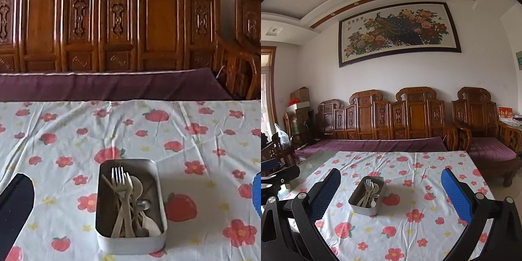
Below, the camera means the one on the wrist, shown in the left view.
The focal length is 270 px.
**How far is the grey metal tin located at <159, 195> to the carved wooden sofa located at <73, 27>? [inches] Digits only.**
48.9

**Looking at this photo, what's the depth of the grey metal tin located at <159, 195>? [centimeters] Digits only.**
51.0

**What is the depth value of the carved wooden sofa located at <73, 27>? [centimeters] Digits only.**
145.5

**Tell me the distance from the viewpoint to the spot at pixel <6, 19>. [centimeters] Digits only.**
143.3

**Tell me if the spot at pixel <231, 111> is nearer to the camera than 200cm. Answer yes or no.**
yes

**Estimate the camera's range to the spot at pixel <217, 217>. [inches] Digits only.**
20.2

